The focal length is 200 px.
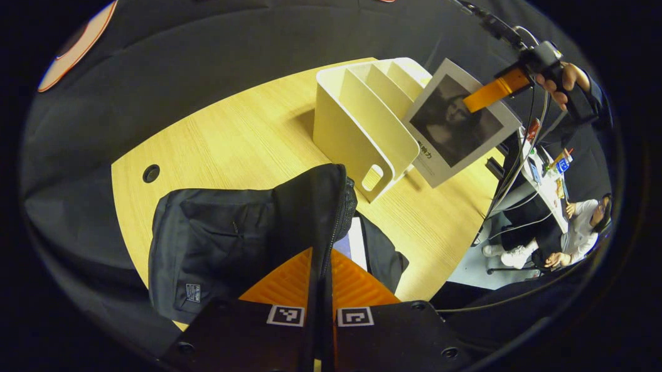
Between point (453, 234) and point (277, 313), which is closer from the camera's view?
point (277, 313)

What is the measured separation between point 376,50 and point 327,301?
2.773ft

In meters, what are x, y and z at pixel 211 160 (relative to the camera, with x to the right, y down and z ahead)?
(-0.295, -0.069, 0.428)

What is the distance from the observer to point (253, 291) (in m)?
0.081

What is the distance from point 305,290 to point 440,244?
40.5 centimetres

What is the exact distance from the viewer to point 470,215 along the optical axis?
0.426 m

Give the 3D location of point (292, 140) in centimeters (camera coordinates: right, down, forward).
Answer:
(-9.1, -12.3, 46.2)

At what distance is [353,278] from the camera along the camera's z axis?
0.101 meters

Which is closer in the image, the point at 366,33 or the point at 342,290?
the point at 342,290

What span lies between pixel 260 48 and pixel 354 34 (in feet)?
1.101

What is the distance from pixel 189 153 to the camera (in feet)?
1.425

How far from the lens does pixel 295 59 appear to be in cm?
56.2

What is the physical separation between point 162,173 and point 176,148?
9.4 cm

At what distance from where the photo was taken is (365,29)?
479mm

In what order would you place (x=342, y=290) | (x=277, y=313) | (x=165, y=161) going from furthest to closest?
(x=165, y=161) > (x=342, y=290) > (x=277, y=313)

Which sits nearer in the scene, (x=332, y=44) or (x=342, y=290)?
(x=342, y=290)

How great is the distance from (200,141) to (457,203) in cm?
70.5

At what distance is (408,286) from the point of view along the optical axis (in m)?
0.344

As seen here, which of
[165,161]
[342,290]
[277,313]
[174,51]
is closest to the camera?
[277,313]

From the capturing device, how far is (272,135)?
1.531 feet

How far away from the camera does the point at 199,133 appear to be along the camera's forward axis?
46.5 cm

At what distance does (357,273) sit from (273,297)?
0.050m

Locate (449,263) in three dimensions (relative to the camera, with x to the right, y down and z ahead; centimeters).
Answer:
(27.1, 20.3, 36.7)
